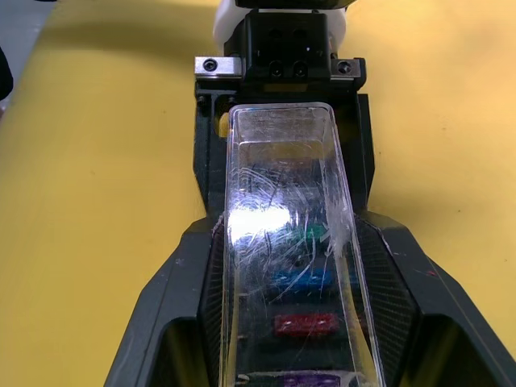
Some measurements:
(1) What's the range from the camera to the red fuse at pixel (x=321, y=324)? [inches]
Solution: Maybe 3.2 in.
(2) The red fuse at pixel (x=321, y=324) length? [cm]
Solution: Estimated 1.6 cm.
